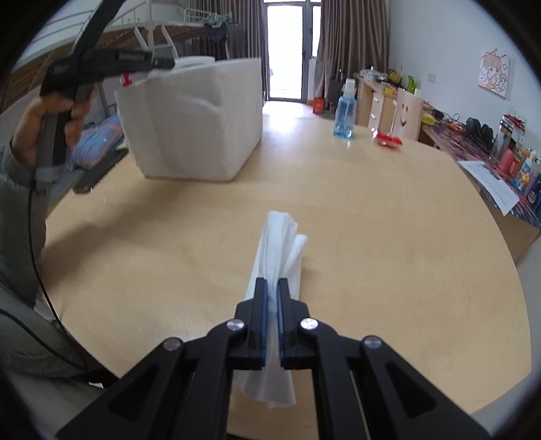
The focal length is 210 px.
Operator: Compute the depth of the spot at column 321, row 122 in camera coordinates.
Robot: 0.45 m
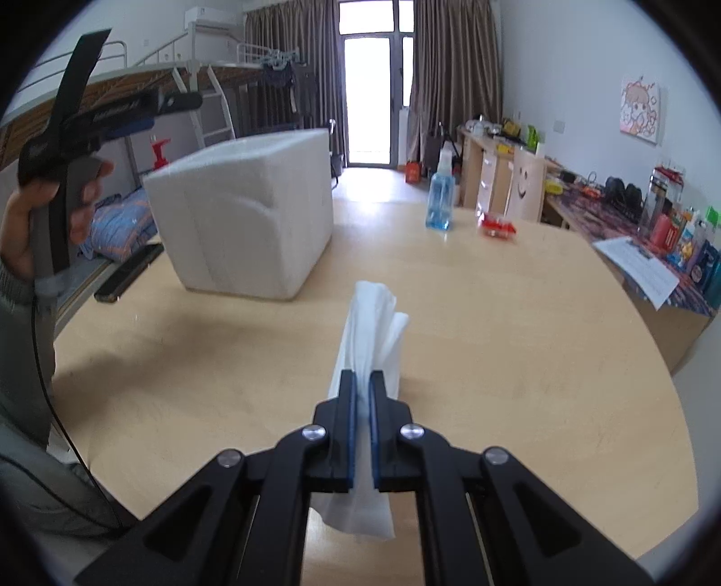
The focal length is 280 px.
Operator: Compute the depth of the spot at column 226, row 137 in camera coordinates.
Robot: 2.68 m
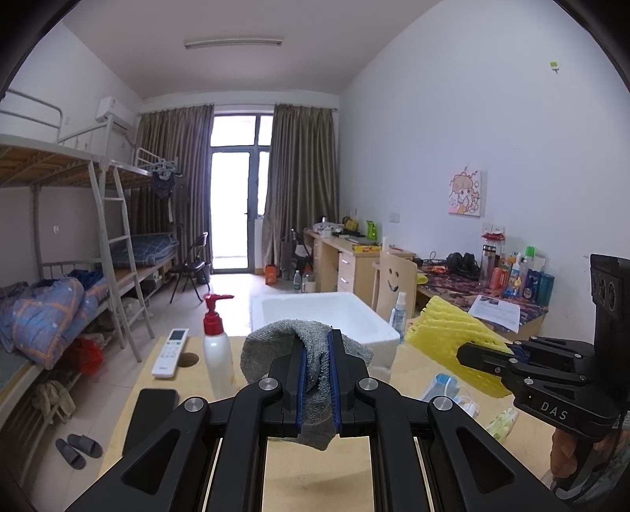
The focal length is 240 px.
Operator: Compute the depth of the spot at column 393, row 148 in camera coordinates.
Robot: 2.13 m
